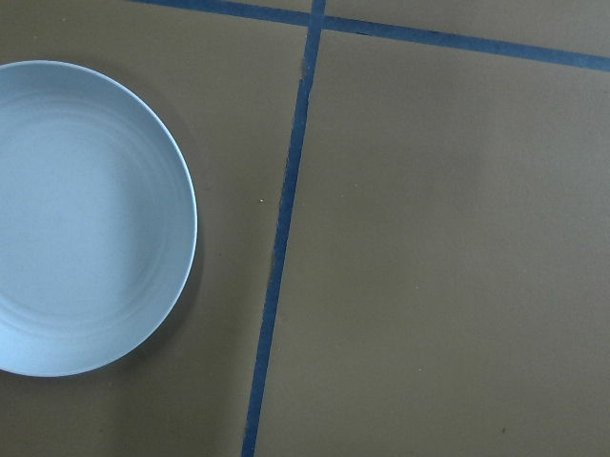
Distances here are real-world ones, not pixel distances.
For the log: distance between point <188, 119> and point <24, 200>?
Looks like 14.1 cm.
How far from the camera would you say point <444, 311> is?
34.1 cm.
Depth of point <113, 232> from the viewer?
Its depth is about 33.9 cm.
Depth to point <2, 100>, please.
Around 32.4 cm.
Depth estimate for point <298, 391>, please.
Point <298, 391> sits about 34.6 cm away.
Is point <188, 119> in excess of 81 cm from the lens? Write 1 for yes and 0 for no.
0
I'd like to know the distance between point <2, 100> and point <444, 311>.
approx 36.8 cm
